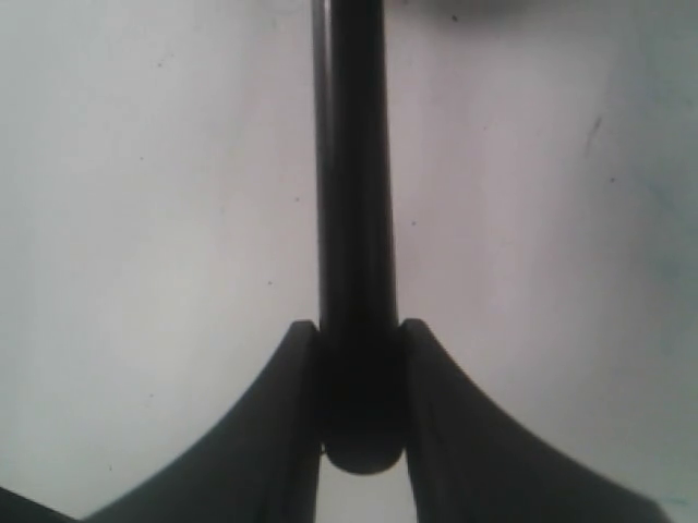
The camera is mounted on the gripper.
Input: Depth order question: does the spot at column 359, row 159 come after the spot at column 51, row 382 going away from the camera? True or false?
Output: false
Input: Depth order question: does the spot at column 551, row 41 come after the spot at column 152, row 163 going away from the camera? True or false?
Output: false
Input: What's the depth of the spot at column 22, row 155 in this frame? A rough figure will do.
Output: Around 0.16 metres.
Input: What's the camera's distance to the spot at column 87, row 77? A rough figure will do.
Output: It's roughly 0.15 metres from the lens.
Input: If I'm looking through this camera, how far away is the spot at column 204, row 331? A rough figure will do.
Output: Depth: 0.16 metres.
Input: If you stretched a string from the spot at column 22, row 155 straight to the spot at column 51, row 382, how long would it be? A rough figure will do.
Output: About 0.07 metres.
